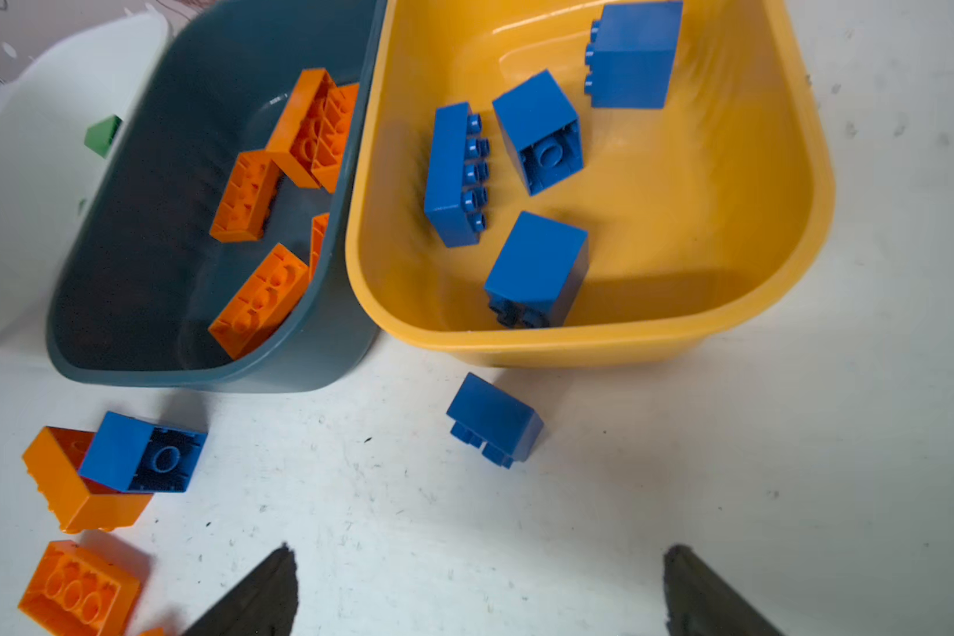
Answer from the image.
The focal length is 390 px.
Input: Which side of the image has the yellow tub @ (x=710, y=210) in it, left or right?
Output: Right.
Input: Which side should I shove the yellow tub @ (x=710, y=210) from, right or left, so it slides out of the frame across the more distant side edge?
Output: Right.
